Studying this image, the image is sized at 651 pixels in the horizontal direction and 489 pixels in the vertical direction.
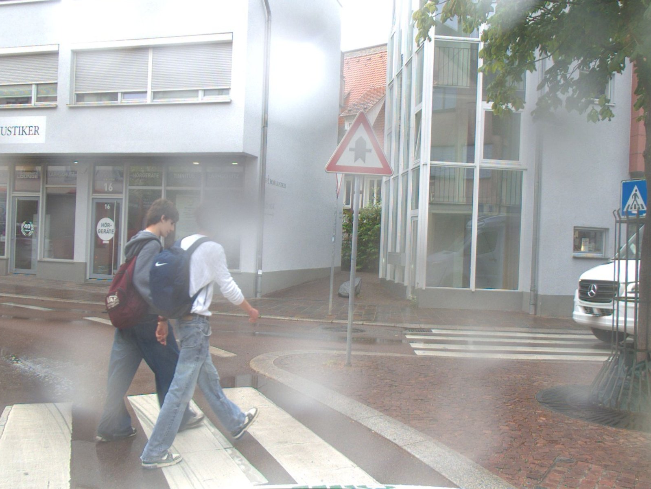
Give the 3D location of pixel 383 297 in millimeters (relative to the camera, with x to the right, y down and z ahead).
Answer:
(1541, 1360, 17654)

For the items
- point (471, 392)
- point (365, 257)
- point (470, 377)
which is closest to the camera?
point (471, 392)

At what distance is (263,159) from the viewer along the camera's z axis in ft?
55.2

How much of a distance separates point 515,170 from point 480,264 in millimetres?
3629

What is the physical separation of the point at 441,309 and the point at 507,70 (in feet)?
30.4

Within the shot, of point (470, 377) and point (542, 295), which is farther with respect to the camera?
point (542, 295)

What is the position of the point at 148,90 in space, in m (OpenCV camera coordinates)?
(-4.50, -3.72, 16.58)

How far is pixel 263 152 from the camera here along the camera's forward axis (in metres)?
16.8

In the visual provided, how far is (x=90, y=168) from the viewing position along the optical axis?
1809cm

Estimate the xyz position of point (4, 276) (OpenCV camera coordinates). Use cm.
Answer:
(-934, 87, 1888)

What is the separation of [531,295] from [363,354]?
8.66 meters

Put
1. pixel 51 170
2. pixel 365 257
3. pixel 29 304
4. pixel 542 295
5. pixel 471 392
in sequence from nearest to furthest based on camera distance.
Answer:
pixel 471 392 → pixel 29 304 → pixel 542 295 → pixel 51 170 → pixel 365 257

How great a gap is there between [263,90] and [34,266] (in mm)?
8695

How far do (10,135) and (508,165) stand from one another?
13212 mm

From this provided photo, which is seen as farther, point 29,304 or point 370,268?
point 370,268

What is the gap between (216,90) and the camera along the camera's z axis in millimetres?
16125

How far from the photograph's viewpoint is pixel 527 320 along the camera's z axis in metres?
14.4

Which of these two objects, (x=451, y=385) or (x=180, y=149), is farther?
(x=180, y=149)

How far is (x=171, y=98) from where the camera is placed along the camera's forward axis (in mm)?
16490

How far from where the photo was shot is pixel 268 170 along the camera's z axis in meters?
17.1

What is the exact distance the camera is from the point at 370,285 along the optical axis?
68.2ft

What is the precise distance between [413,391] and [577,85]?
3.89 meters

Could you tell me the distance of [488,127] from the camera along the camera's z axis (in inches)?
778
